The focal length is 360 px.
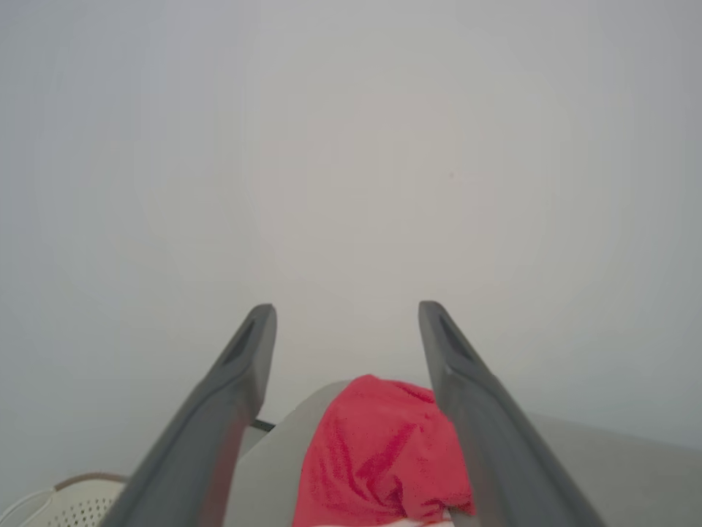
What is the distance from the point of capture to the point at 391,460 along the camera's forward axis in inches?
12.72

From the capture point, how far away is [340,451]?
0.34 m

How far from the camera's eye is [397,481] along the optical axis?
0.997 ft

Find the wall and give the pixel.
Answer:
(354, 147)

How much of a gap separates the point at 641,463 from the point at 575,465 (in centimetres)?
7.6

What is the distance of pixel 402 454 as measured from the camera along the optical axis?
0.31 metres

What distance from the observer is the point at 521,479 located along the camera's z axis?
56 mm

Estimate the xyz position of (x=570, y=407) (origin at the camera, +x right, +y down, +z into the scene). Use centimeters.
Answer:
(29.6, 19.4, 48.1)

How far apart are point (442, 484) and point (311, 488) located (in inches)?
4.45

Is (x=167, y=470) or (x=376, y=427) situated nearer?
(x=167, y=470)

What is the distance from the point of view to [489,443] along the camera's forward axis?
6.4 cm

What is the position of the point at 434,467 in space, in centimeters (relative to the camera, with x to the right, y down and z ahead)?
(6.9, 16.9, 29.9)

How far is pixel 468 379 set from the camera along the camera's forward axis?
75mm

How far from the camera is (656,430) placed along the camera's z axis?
0.45 metres

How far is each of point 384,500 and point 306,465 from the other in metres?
0.08

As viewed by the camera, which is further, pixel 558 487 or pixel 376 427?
pixel 376 427
